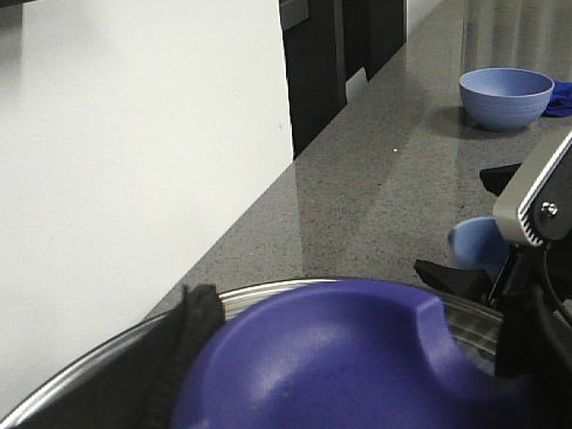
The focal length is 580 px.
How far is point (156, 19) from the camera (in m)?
0.490
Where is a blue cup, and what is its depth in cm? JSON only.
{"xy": [478, 247], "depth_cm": 47.5}
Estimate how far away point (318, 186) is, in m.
0.753
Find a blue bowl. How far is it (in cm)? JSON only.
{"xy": [504, 99], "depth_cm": 83.6}
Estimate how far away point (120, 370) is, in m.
0.079
